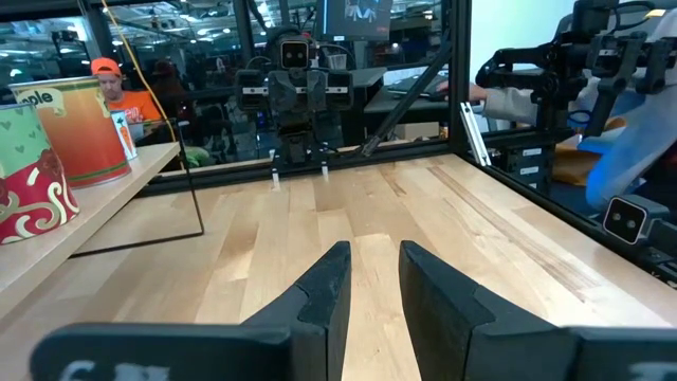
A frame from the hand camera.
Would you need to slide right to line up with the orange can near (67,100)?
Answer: No.
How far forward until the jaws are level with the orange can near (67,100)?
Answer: Roughly 21.6 cm.
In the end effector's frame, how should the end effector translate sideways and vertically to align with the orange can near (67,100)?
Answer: 25.6 cm left, then 3.1 cm up.
